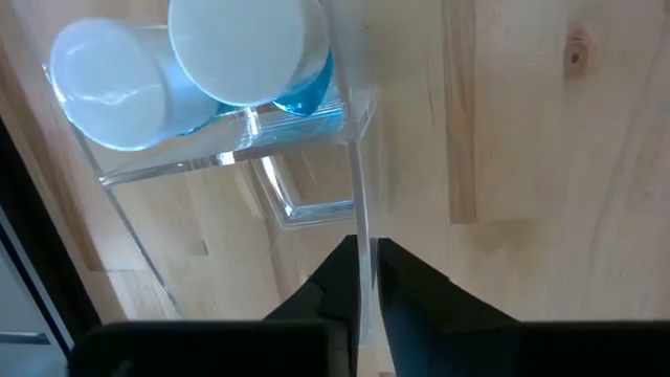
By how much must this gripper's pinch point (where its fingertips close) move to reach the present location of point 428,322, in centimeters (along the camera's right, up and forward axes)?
(0.6, -0.4, -4.9)

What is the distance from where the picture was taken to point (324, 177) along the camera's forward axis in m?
0.178

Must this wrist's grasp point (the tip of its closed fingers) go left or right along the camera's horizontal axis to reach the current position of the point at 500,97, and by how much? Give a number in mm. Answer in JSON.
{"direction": "right", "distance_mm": 66}

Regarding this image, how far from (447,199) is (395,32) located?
0.087 metres

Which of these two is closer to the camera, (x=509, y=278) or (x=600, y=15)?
(x=600, y=15)

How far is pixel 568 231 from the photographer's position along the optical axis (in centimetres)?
17.3

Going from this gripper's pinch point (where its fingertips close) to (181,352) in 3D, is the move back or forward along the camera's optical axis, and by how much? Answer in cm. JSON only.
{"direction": "back", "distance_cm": 7.4}

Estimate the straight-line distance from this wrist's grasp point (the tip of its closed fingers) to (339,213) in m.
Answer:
0.076

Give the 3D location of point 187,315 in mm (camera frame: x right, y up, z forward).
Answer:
(-110, -91, 247)

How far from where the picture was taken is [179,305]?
24.5 cm

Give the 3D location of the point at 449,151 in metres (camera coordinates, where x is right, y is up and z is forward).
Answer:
(0.056, 0.020, 0.171)

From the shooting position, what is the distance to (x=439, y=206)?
0.183m

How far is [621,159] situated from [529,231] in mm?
52

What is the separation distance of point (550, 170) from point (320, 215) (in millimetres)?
118

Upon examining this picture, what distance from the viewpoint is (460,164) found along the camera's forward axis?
0.565ft

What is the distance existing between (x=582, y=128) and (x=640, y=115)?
0.072 feet

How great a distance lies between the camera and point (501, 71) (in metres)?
0.153

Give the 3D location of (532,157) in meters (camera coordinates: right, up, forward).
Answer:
(0.095, 0.017, 0.164)

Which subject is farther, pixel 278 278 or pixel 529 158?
pixel 278 278

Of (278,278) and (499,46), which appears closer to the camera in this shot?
(499,46)

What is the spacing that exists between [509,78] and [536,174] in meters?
0.049

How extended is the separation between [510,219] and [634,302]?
0.082 meters

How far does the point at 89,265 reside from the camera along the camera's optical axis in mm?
237

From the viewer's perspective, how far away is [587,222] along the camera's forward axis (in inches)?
6.67

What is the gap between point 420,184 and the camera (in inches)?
7.10
